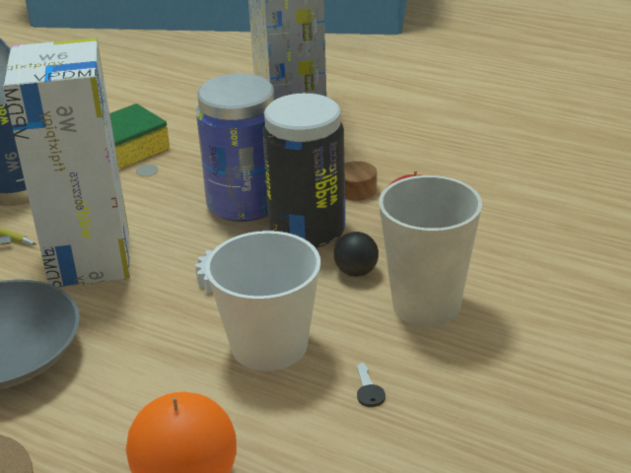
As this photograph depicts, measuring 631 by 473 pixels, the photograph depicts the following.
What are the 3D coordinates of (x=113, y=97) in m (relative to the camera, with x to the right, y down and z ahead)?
(-0.240, -0.166, 1.208)

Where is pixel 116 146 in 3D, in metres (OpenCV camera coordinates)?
(-0.206, -0.094, 1.050)

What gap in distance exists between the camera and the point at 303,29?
3.158 feet

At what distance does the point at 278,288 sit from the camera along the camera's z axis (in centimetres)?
83.1

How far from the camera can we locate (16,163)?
3.244 ft

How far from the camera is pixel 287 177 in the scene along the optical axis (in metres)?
0.889

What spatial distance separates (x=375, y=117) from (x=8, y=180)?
0.405m

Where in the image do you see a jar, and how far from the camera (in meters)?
[234, 145], 0.922 meters

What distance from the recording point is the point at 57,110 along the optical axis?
0.804 metres

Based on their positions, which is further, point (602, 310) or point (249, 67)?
point (249, 67)

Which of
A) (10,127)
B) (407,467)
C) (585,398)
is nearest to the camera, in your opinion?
(407,467)

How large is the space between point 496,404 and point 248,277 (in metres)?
0.221

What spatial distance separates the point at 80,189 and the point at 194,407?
0.853ft

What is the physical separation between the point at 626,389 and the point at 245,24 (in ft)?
2.555

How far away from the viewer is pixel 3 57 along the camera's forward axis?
946mm

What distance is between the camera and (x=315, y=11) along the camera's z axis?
955 mm

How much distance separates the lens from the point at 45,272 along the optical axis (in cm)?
88.7

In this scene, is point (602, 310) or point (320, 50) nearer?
point (602, 310)
